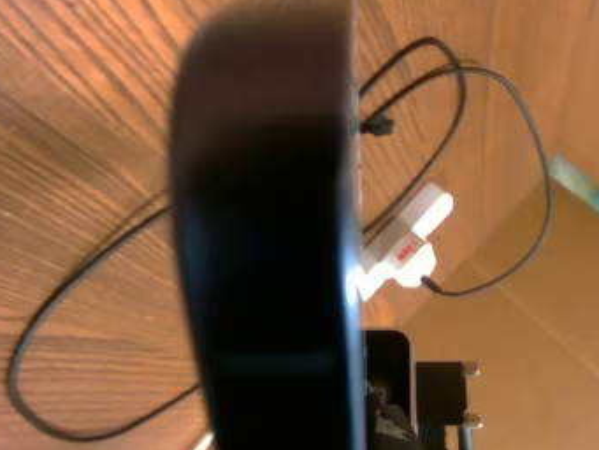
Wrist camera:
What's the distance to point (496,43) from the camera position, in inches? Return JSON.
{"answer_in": 19.5}
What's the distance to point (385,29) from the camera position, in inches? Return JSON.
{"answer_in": 14.6}
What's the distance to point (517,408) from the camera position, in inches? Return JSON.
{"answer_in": 34.9}
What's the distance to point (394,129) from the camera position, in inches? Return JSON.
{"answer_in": 18.5}
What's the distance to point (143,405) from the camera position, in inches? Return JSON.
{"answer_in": 19.4}
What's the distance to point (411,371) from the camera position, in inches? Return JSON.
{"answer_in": 7.6}
